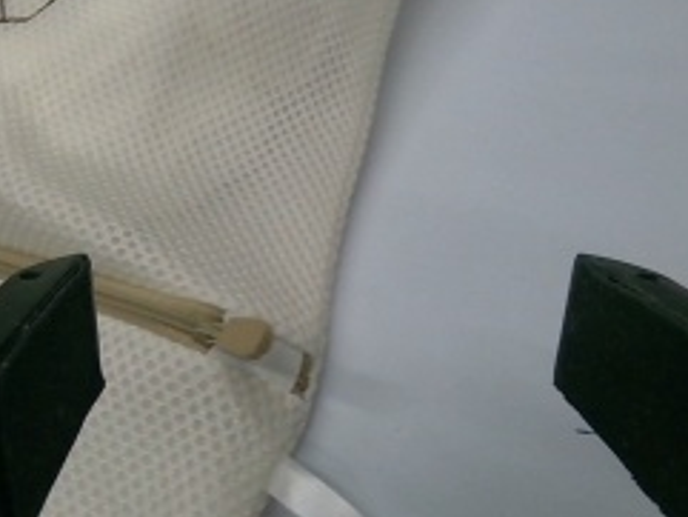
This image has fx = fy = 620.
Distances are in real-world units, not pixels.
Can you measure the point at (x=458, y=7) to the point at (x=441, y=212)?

13.4 cm

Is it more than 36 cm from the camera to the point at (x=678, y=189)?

No

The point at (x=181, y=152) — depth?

20.3 cm

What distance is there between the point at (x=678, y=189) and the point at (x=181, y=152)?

15.9 cm

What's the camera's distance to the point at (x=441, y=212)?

22.4 cm

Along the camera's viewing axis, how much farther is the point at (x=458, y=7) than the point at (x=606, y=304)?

21.3 cm

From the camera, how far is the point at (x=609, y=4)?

27.8 cm

